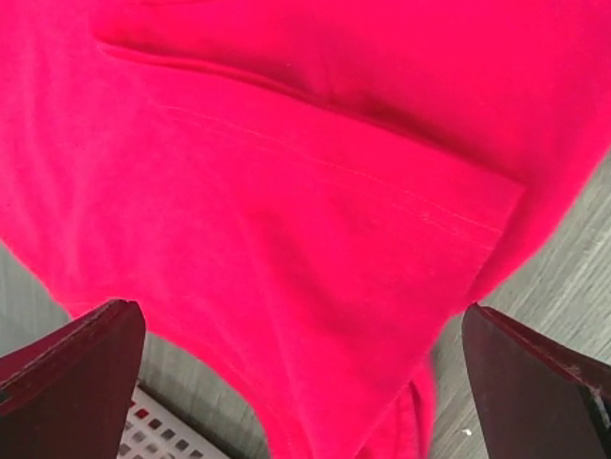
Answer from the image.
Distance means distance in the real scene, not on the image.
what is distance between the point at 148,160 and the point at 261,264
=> Roughly 0.079 m.
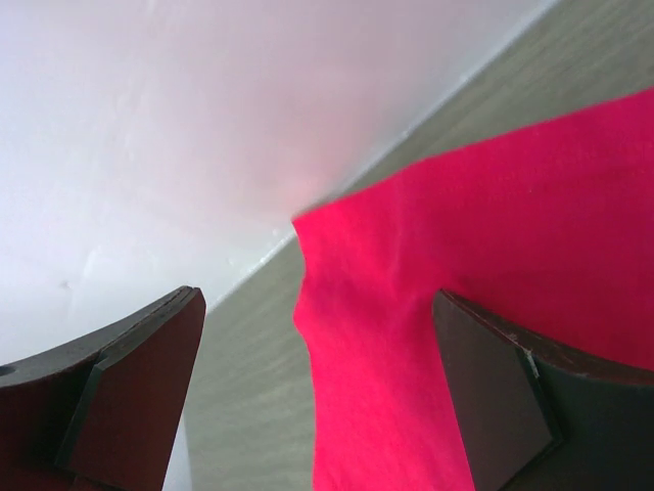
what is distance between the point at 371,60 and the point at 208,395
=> Roughly 0.290 m.
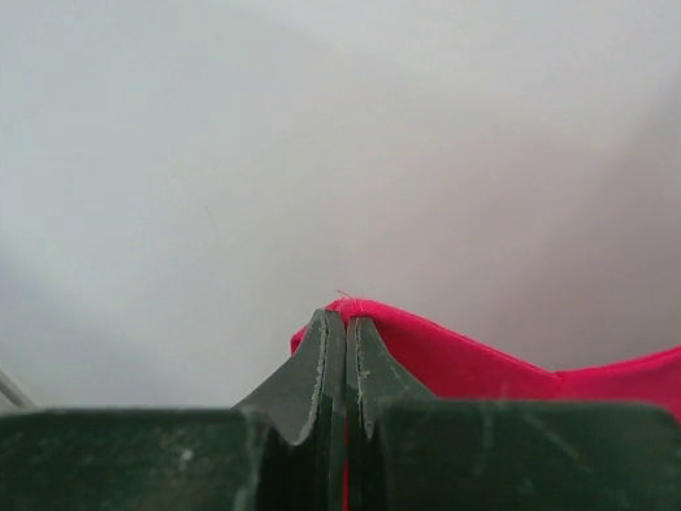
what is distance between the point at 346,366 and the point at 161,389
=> Roughly 0.493 m.
